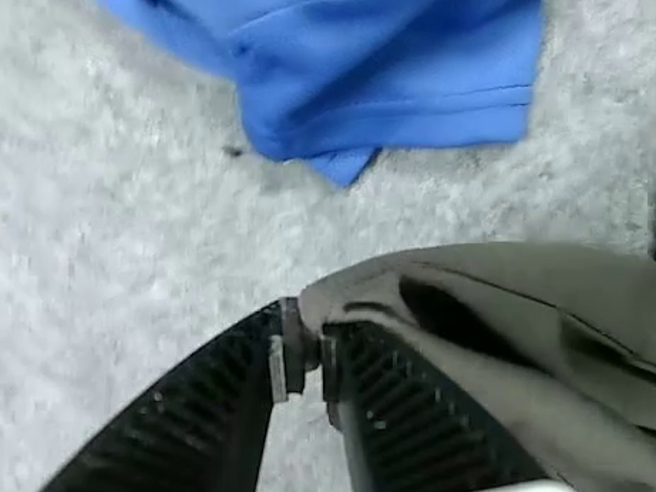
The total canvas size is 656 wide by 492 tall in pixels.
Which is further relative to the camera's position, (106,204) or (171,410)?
(106,204)

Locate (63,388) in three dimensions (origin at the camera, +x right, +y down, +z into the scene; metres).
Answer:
(-0.096, 0.052, 0.241)

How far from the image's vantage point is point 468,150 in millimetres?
222

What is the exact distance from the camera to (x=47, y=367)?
0.784ft

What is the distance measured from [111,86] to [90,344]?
92mm

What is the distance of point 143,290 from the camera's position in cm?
23.2

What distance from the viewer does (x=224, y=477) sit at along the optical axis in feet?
0.291

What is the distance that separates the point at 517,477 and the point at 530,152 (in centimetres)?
15.7

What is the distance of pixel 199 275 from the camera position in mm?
231

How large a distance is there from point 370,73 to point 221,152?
0.058m

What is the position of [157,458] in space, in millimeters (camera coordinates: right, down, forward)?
(-23, 29, 90)

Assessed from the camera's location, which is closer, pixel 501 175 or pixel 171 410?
pixel 171 410

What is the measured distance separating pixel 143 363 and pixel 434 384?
0.158 meters

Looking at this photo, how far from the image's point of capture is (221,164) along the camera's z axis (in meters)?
0.223

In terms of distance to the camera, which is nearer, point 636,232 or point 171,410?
point 171,410

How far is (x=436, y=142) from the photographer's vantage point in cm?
21.9

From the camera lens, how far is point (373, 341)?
12.0cm
